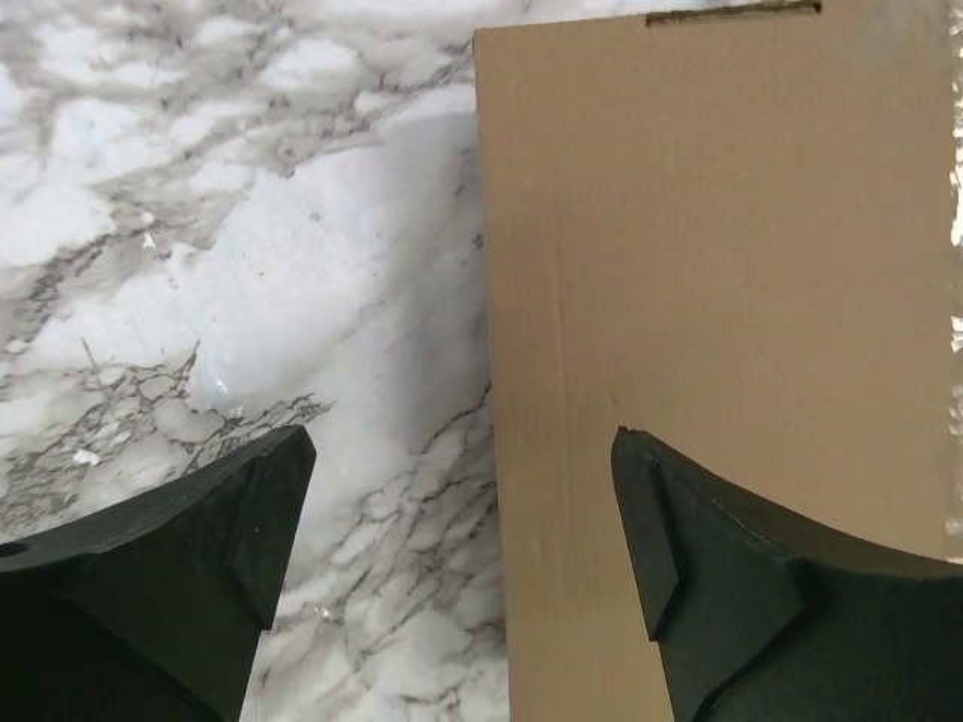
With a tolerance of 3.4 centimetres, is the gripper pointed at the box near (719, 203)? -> no
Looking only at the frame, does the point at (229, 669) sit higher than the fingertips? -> no
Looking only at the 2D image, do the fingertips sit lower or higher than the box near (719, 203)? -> lower
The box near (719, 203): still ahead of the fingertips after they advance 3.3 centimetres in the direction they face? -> yes
